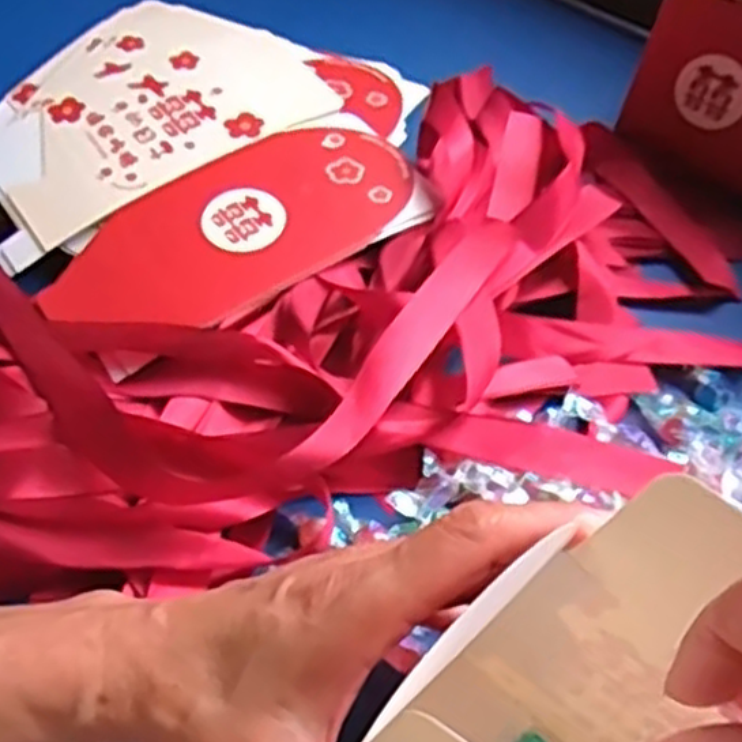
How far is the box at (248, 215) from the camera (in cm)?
38.8
